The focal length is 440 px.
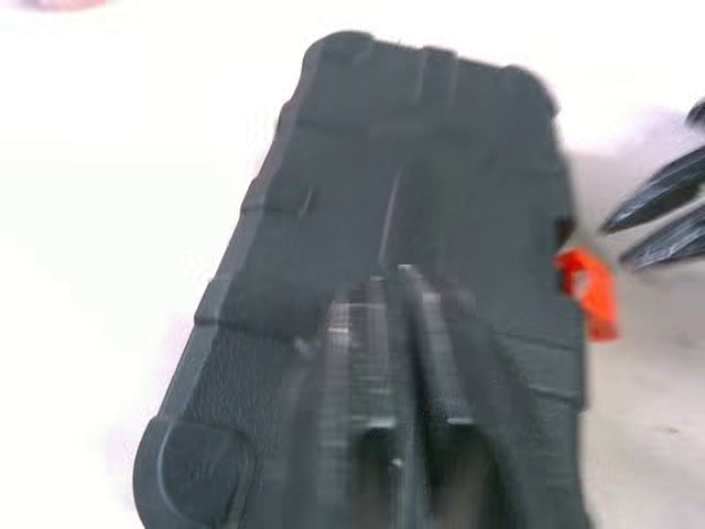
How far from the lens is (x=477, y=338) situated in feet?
0.216

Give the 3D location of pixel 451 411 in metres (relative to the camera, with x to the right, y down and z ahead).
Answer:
(0.012, 0.019, 0.055)

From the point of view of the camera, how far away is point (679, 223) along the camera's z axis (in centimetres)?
18.1

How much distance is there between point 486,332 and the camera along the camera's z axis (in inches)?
2.70

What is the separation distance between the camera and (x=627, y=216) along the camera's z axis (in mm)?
195

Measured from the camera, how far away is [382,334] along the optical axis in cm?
6.6

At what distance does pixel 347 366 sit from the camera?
6.1 cm

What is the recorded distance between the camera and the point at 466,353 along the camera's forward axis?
62 mm

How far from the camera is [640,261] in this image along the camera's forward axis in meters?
0.187

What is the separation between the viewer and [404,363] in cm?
6.2
